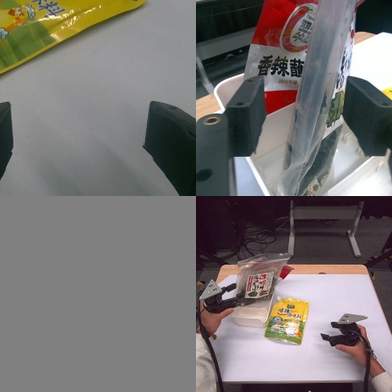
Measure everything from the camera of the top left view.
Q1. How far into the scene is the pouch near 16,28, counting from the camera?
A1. 6.4 inches.

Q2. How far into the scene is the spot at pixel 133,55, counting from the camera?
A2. 6.9 inches.

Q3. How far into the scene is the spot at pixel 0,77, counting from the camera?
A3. 6.2 inches.

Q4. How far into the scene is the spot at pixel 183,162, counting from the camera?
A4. 3.1 inches.

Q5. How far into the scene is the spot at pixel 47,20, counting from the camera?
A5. 6.7 inches.

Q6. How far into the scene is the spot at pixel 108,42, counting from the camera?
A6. 7.2 inches.

